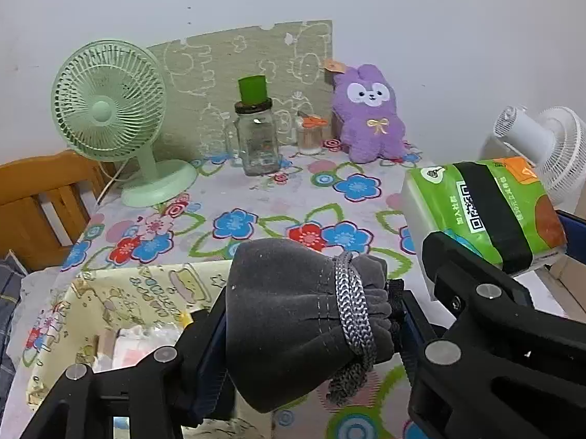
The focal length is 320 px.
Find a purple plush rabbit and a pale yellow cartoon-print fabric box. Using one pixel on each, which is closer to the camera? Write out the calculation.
Purple plush rabbit: at (368, 113), depth ≈ 60.4 cm
Pale yellow cartoon-print fabric box: at (115, 294), depth ≈ 27.4 cm
Compare the depths: 27.4 < 60.4
Answer: pale yellow cartoon-print fabric box
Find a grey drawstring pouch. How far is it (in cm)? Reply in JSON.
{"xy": [296, 315], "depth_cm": 8.8}
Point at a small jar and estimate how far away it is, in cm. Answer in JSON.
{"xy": [311, 135], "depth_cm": 65.0}
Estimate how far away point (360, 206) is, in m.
0.504
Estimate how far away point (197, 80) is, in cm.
61.9
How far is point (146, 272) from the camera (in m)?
0.265
